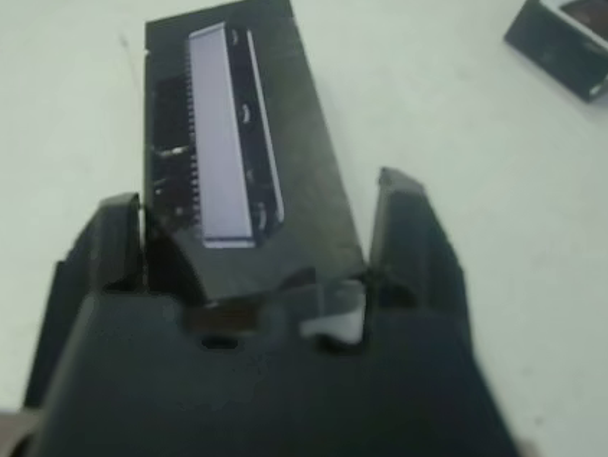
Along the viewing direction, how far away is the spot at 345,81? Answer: Approximately 18.5 centimeters.
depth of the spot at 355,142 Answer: Approximately 16.7 centimeters.
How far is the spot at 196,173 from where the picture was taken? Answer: Approximately 10.8 centimeters.
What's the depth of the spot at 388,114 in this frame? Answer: Approximately 17.8 centimeters.
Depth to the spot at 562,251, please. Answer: Approximately 15.6 centimeters.
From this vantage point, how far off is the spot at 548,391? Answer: Approximately 12.9 centimeters.
